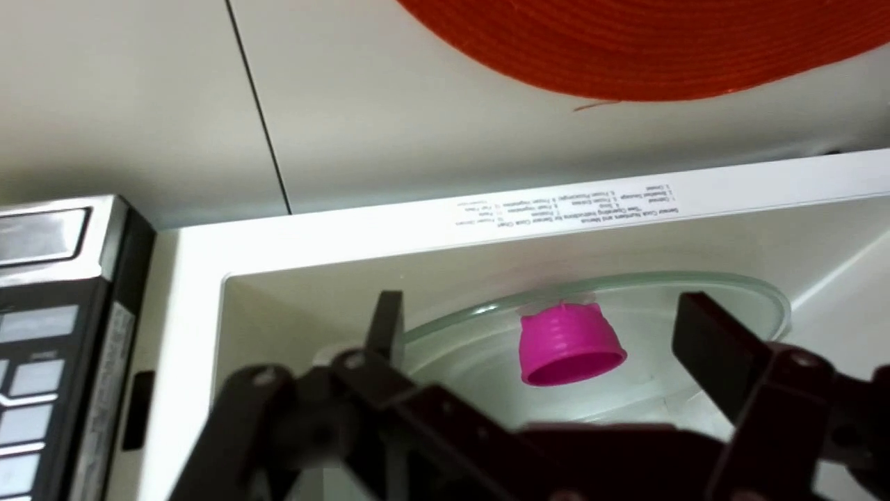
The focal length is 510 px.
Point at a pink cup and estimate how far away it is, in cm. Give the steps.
Position in the image: (570, 346)
Edges: (519, 359), (612, 328)
Size in pixels = sqrt((612 - 519)**2 + (359 - 328)**2) = 98 px
Real size ~ 5.3 cm
Depth = focal length * real size / size in pixels = 510 * 5.3 / 98 = 27.6 cm
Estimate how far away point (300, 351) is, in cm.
33.2
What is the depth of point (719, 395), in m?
0.136
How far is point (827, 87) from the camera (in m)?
0.285
